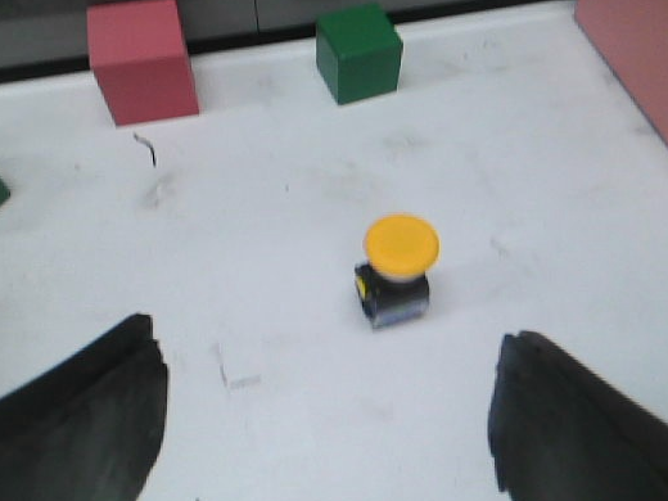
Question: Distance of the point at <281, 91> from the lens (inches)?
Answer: Around 18.5in.

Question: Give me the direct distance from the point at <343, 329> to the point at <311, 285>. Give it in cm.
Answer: 3.5cm

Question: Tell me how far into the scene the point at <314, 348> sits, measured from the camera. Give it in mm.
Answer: About 365mm from the camera.

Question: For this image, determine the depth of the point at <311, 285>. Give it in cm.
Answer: Roughly 38.7cm.

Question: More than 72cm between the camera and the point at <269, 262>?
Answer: nope

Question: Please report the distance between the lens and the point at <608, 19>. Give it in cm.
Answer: Around 46.9cm.

